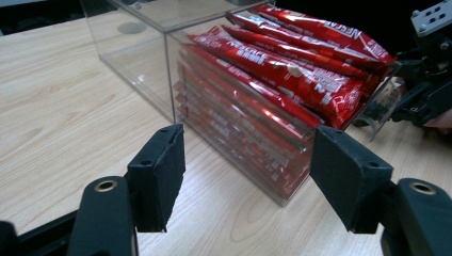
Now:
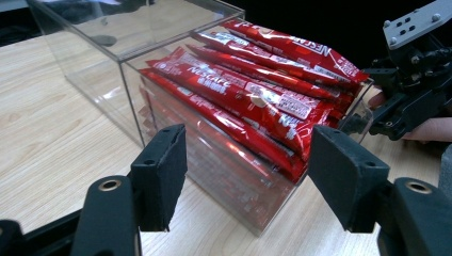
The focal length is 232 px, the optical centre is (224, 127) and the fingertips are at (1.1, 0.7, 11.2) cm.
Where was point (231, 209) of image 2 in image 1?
[257, 181]
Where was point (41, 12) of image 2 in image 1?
out of view
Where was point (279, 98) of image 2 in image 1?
[311, 74]
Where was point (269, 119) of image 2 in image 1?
[305, 87]
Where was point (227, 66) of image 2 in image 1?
[260, 45]
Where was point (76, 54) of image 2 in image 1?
[109, 37]
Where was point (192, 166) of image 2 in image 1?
[222, 139]
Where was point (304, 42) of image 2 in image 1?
[335, 25]
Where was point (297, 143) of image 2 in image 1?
[332, 107]
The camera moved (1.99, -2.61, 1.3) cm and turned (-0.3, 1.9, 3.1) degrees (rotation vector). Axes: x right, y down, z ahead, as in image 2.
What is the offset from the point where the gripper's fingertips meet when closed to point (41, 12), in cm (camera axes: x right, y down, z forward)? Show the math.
Same point in image 1: out of view, so can't triangulate
Depth ≈ 23.2 cm
Right of the camera ≈ -18.6 cm
Down from the camera ≈ -11.7 cm
From the fingertips = (right, down, depth) - fingertips = (-18.6, -11.7, 23.2) - (1.1, 0.7, 11.2) = (-19.7, -12.4, 12.0) cm
Between the fingers? no
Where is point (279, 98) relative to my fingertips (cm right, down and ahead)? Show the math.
Same point in image 1: (311, 74)
Lens distortion: small
Without the rotation = (311, 74) rotated by (0.3, -1.9, -3.1) degrees = (299, 69)
Disparity in y = 69 - 98 = -29 px
Pixels from centre = 69 - 127 = -58 px
Depth = (focal length · move down - pixels from centre · move ahead) / disparity = (232 · (-2.61) - (-58) · 1.3) / (-29) = (-605.52 - (-75.4)) / (-29) = -530.12 / (-29) = 18.3 cm
Right of the camera = (x - centre x) · depth / focal length = (279 - 224) · 18.3 / 232 = 4.3 cm
Down from the camera = (y - centre y) · depth / focal length = (98 - 127) · 18.3 / 232 = -2.3 cm
From the fingertips = (right, down, depth) - fingertips = (4.3, -2.3, 18.3) - (1.1, 0.7, 11.2) = (3.2, -3.0, 7.1) cm
Between the fingers? no
